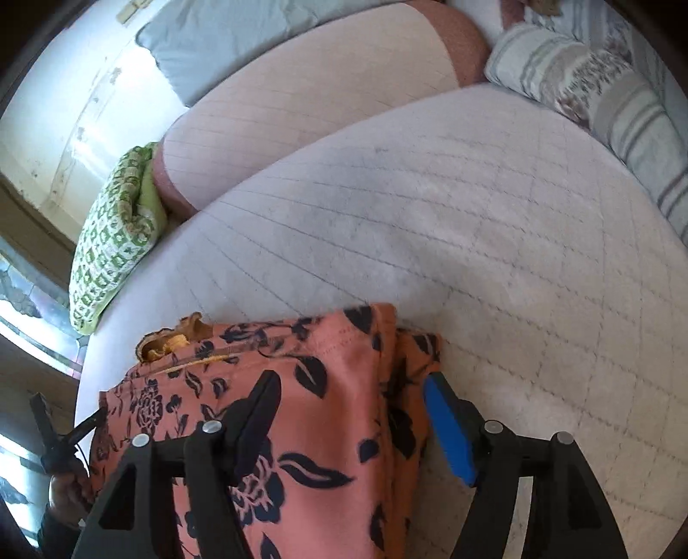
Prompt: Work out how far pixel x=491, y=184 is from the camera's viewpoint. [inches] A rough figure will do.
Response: 8 in

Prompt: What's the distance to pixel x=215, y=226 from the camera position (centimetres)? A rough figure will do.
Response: 38 cm

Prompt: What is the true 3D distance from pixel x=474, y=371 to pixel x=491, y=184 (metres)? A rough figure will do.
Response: 0.17 m

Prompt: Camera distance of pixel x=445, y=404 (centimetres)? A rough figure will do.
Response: 9 cm

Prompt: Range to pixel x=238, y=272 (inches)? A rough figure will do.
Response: 11 in

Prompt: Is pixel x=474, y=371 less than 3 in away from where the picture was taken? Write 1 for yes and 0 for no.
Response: 0

